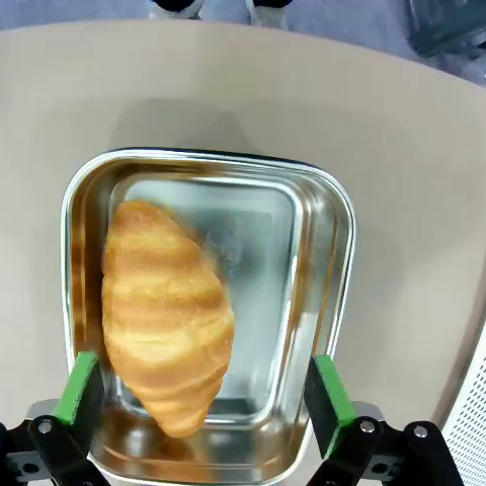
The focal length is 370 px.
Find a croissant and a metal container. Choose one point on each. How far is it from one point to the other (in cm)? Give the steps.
Croissant: at (165, 315), depth ≈ 16.7 cm
Metal container: at (329, 233), depth ≈ 16.8 cm
Gap in the image plane ≈ 8.6 cm
Depth gap = 16.8 − 16.7 = 0.1 cm
Straight-line distance = √(gap in the image plane² + depth gap²) = √(8.6² + 0.1²) = 8.6 cm
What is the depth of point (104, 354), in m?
0.202
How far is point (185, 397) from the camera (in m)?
0.183
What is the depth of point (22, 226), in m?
0.203
